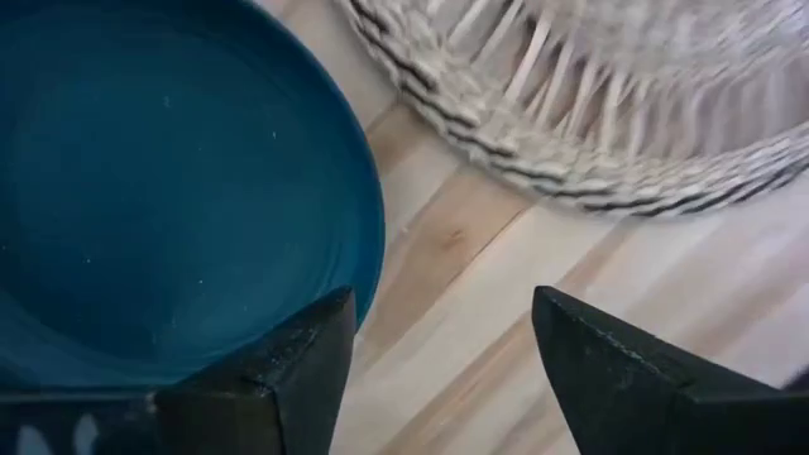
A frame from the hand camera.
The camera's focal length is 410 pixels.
* **the plate @ (164, 190) horizontal side vs hand:** left
* **the plate @ (164, 190) approach-axis distance ahead of gripper:** 0.08 m
